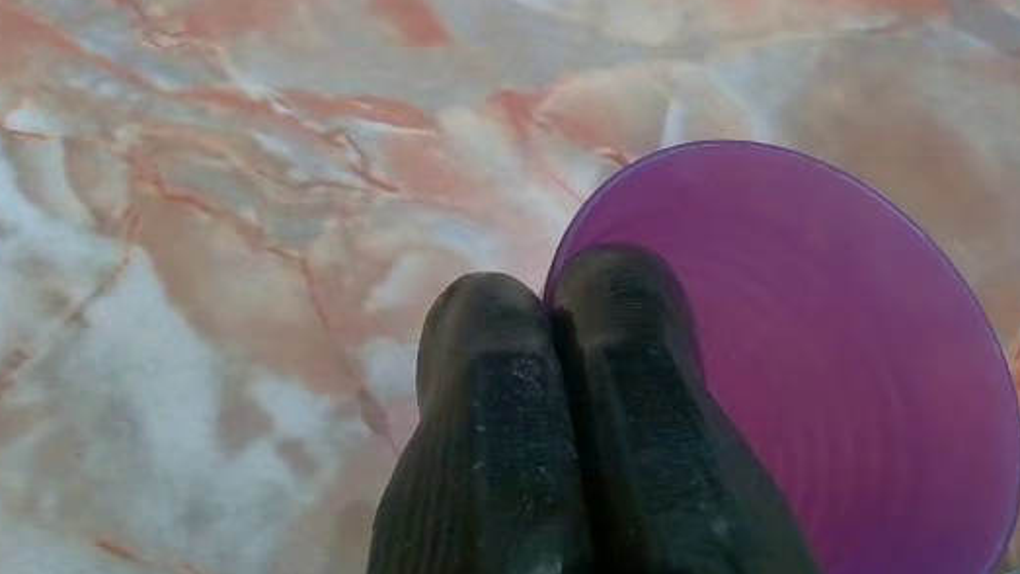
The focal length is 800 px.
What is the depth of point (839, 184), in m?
0.14
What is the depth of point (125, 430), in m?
0.17
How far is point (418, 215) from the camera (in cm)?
21.3
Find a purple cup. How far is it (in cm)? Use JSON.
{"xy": [851, 354], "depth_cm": 13.6}
